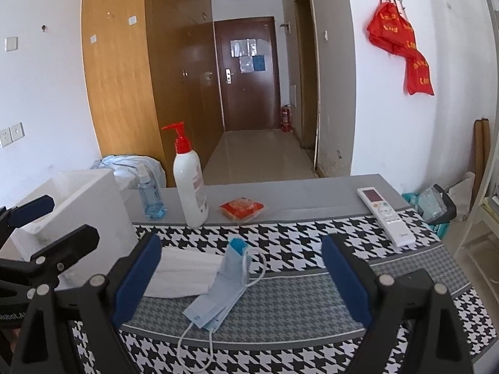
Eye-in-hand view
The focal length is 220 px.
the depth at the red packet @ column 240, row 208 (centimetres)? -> 42.4 cm.
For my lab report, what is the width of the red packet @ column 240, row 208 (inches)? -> 2.9 in.
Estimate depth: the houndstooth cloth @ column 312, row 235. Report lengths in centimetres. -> 36.4 cm.
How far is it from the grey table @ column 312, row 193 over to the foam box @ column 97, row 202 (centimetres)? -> 43.1 cm.
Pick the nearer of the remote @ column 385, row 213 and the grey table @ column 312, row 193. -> The remote.
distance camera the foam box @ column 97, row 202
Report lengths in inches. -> 10.4 in.
